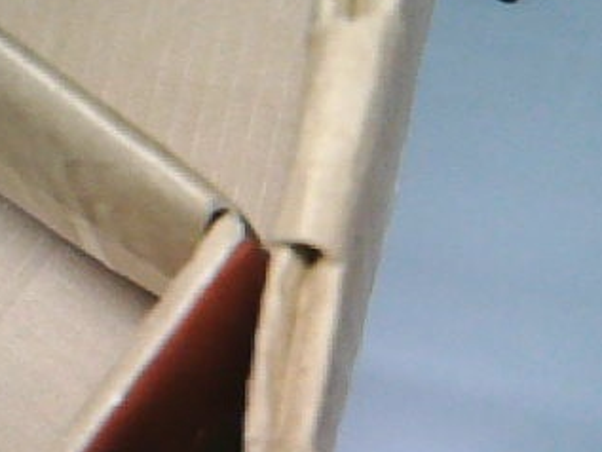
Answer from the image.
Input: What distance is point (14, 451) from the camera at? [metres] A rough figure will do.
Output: The depth is 0.26 m.
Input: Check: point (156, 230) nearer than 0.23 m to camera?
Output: yes
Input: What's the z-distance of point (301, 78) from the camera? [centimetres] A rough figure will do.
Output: Estimated at 27 cm.
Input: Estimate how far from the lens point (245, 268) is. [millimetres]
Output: Maybe 141 mm.
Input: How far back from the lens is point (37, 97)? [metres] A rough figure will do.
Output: About 0.17 m from the camera.
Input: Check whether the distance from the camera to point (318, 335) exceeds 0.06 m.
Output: yes
